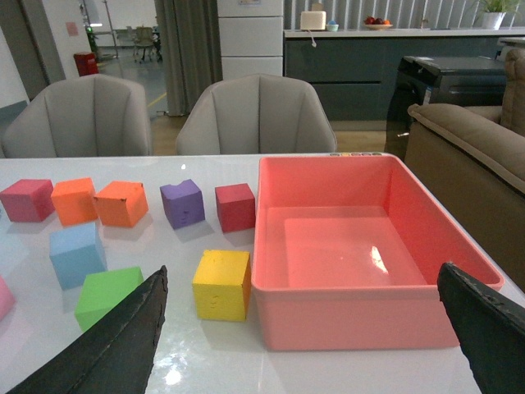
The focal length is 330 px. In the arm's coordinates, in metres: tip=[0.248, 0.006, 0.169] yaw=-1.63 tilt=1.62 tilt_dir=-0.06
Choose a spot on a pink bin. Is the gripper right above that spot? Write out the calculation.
Pink bin: at (369, 316)
Going straight down, the gripper lands: below the picture
Offset right in the picture ≈ 0.094 m
Offset up in the picture ≈ 0.158 m
Picture right, in the arm's axes = (cos(yaw), sin(yaw)) = (cos(-1.63), sin(-1.63)) = (-0.059, -0.998)
Picture up, in the arm's axes = (-sin(yaw), cos(yaw)) = (0.998, -0.059)
Move = offset right × picture right + offset up × picture up = 0.094 × (-0.059, -0.998) + 0.158 × (0.998, -0.059) = (0.152, -0.103) m
Target = tip + move = (0.248, 0.006) + (0.152, -0.103) = (0.400, -0.097) m
Length of the move = √(0.152² + (-0.103)²) = 0.184 m
Lined up (within 0.02 m)? 0.184 ≥ 0.02, so no
